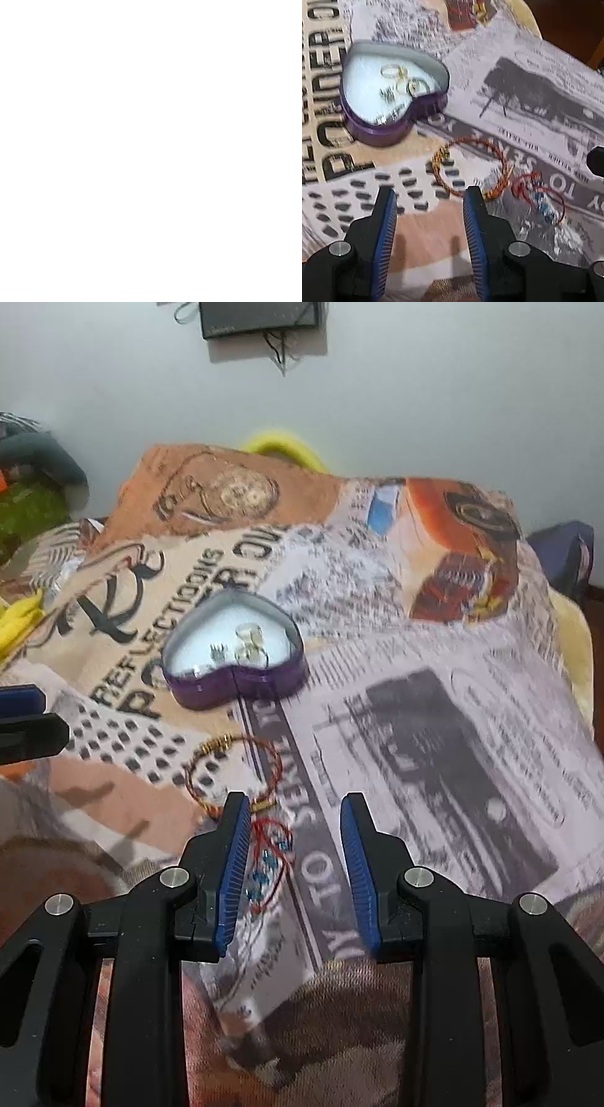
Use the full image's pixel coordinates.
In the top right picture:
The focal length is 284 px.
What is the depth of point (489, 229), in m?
0.09
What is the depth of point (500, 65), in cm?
31.4
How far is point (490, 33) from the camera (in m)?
0.37
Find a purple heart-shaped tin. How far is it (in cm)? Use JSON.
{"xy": [394, 100], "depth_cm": 23.5}
